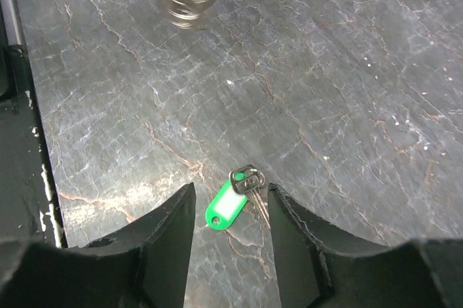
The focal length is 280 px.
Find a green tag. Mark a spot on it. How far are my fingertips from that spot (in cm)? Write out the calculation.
Where the fingertips would meet: at (231, 189), depth: about 15.0 cm
Green tag: at (228, 202), depth: about 21.8 cm
Ahead = object depth - fingertip depth = 21.8 - 15.0 = 6.8 cm
Right of the fingertips: about -0.3 cm
Down from the fingertips: about 1.7 cm
Distance = sqrt(ahead^2 + right^2 + down^2) = sqrt(6.8^2 + (-0.3)^2 + 1.7^2) = 7.0 cm
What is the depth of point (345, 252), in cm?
6.2
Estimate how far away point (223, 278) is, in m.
0.206
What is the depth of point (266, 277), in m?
0.207
